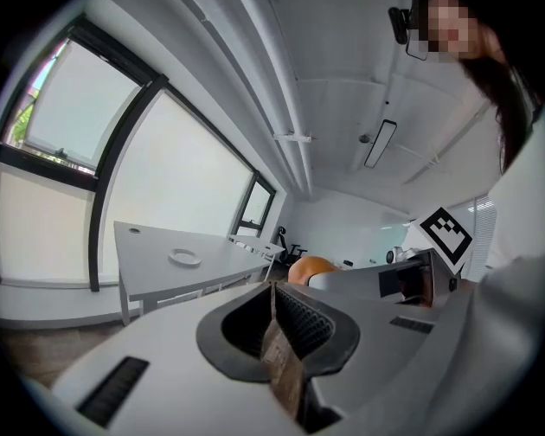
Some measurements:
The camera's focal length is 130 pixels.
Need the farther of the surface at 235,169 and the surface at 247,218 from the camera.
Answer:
The surface at 247,218
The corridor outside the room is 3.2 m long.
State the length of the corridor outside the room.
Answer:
3.2 m
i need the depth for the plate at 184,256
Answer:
0.53 m
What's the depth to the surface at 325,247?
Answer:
3.11 m
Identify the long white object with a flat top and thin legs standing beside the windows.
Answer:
It is a table.
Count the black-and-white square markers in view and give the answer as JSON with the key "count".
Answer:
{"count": 1}
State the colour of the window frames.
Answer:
Black.
